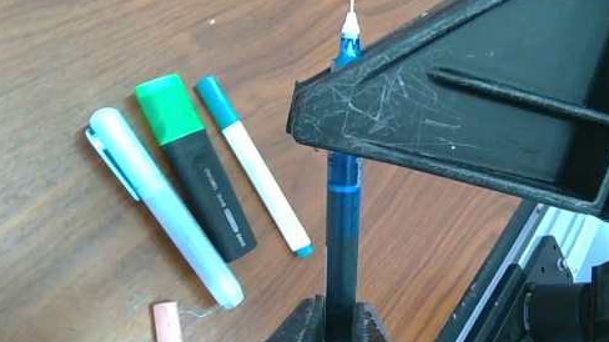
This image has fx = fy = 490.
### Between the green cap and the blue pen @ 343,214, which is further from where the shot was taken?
green cap

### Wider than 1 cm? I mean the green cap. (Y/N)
Y

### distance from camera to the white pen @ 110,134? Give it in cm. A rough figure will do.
23

